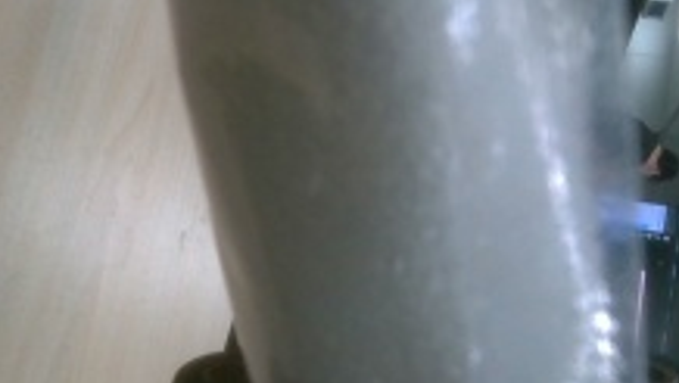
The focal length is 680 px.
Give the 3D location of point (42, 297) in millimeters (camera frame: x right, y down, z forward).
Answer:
(-118, 42, 266)

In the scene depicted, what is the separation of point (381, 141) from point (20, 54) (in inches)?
8.45

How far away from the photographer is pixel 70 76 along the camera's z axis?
0.261 meters

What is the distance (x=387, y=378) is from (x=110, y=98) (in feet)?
0.852

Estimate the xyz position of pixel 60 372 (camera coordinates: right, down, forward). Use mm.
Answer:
(-119, 77, 284)

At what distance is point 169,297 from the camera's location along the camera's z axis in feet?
1.226

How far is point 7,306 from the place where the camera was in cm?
24.7

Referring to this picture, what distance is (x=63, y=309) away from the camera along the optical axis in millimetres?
280

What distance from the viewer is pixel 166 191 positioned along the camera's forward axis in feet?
1.147

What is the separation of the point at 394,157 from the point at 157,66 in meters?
0.286

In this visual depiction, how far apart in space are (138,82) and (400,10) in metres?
0.275

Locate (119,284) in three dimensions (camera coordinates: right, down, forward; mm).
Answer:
(-105, 45, 321)

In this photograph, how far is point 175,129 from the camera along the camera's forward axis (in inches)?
13.74

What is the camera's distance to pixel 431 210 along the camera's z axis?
5.7 cm

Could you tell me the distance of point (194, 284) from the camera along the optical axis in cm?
40.1

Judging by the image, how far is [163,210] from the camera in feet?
1.149
